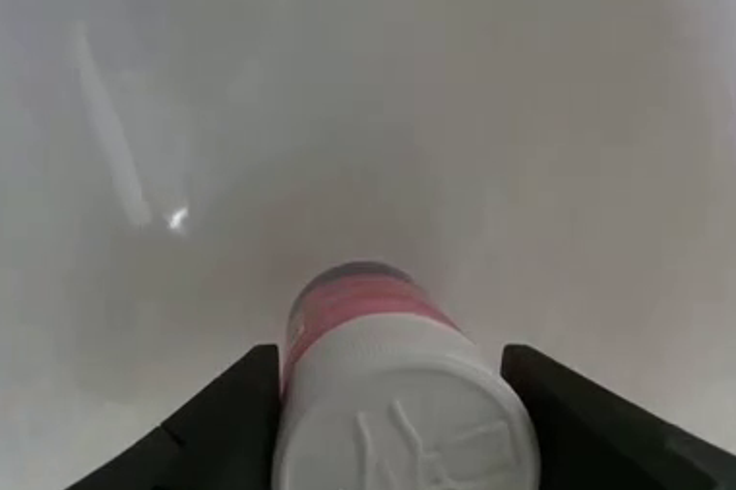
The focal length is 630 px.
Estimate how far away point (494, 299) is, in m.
0.188
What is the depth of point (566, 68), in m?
0.189
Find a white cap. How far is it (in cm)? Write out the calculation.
Position in the image: (405, 454)
Edge pixels: (277, 455), (537, 455)
Size in pixels = 537 - 277 = 260 px
Real size ≈ 3.5 cm
Distance = focal length * real size / size in pixels = 630 * 3.5 / 260 = 8.5 cm
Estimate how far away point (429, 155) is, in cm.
18.4
